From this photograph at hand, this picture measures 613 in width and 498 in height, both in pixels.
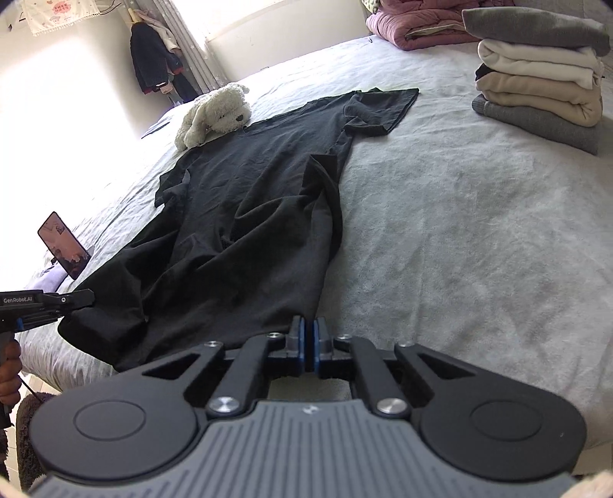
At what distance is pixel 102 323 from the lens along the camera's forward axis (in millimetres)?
215

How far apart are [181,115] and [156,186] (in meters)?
1.070

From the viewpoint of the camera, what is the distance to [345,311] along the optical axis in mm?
208

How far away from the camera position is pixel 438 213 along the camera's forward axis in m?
0.235

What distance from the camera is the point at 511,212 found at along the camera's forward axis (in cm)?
20.3

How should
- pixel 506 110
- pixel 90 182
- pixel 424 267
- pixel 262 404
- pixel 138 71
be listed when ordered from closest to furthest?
1. pixel 262 404
2. pixel 424 267
3. pixel 506 110
4. pixel 90 182
5. pixel 138 71

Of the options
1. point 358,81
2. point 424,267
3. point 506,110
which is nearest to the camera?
point 424,267

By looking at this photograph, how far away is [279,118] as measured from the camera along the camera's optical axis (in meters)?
0.568

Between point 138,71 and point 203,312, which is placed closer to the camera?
point 203,312

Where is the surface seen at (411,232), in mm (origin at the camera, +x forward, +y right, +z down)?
(234, 89, -19)

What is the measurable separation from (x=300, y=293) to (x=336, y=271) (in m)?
0.049

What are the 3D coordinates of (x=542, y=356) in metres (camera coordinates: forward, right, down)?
(0.124, 0.147, 0.064)

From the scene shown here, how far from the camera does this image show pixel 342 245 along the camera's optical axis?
0.254 meters

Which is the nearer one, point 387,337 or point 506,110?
point 387,337

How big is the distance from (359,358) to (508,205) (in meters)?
0.223

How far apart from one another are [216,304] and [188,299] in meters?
0.037

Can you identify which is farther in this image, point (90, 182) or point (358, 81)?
point (90, 182)

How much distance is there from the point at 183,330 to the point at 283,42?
8.636 ft

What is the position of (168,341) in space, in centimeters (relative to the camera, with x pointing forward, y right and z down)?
(22.2, -12.3, 7.7)

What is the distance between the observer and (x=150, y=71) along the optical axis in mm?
1848

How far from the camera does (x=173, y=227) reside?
0.393m

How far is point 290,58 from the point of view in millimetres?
2111

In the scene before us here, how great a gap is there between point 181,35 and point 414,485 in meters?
2.938
